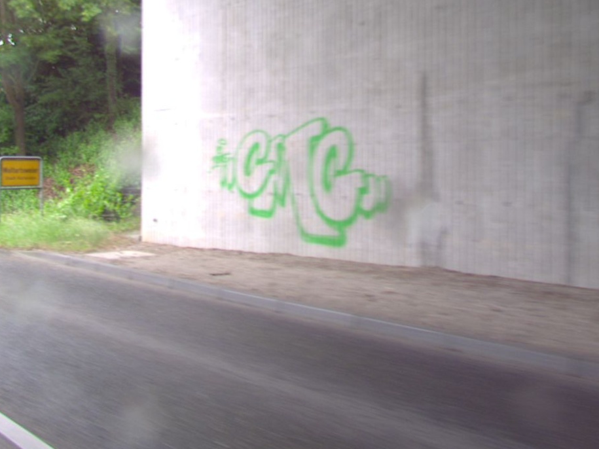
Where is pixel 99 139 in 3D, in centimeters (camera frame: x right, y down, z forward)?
(-694, -287, 2246)

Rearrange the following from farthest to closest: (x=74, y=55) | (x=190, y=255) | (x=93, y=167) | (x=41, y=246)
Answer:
(x=74, y=55) > (x=93, y=167) > (x=41, y=246) > (x=190, y=255)

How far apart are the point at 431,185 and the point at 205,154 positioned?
15.5 feet

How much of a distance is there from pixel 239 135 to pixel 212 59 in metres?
1.60

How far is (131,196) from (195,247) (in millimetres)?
5270

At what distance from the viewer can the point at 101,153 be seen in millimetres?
21020

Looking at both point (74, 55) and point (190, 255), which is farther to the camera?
point (74, 55)

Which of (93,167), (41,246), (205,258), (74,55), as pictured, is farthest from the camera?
(74,55)

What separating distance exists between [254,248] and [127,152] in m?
9.46

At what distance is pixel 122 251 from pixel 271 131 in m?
3.75

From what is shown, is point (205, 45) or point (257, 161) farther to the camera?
point (205, 45)

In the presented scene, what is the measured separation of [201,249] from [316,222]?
2.81m

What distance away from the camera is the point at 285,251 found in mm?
10287

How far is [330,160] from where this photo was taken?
9541 millimetres

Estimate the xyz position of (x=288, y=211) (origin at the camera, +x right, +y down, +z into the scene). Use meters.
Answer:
(-0.18, -0.21, 10.20)

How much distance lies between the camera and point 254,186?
423 inches

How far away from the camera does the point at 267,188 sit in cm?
1050

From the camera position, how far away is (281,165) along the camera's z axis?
1027cm

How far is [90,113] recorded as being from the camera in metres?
25.4

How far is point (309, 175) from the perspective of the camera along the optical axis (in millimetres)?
9816

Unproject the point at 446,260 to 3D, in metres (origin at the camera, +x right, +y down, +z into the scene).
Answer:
(1.84, 0.42, 8.27)

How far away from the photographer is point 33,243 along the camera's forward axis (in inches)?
481

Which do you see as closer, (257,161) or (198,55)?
(257,161)
